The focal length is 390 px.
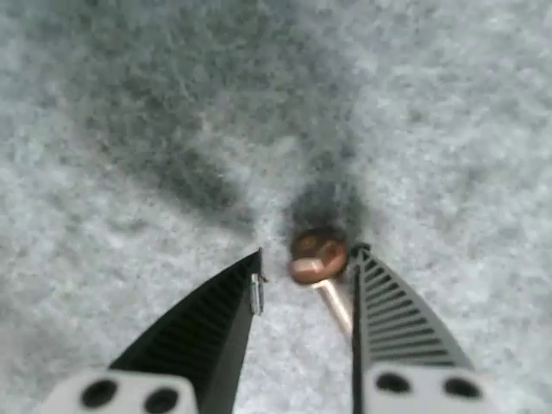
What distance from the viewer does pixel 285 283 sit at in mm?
143

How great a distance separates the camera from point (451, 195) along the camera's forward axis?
122 mm

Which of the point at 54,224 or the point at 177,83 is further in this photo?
the point at 54,224

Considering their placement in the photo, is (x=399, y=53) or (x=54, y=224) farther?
(x=54, y=224)

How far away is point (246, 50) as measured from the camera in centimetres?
10.5

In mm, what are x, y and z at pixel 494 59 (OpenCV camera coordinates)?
(59, -40, 105)

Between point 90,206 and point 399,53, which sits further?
point 90,206

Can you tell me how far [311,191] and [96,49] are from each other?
0.238ft

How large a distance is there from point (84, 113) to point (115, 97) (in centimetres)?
1.1

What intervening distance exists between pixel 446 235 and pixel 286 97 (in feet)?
0.230

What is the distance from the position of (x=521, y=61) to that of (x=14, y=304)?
7.29 inches

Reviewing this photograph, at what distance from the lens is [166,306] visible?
14.2 centimetres

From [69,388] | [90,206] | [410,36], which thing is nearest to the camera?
[69,388]

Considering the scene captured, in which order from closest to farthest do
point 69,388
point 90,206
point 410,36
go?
1. point 69,388
2. point 410,36
3. point 90,206

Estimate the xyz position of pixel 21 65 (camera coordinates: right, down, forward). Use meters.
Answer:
(-0.071, -0.040, 0.109)

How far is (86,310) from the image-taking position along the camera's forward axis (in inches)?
5.65

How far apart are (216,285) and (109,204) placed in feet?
0.150

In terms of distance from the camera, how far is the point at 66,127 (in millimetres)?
116

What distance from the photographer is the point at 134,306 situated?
142 mm

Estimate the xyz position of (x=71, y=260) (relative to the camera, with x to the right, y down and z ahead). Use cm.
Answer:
(-7.1, 1.8, 13.5)

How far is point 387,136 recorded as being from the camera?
4.47 inches

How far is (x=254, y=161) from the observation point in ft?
0.385

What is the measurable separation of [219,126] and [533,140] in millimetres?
92
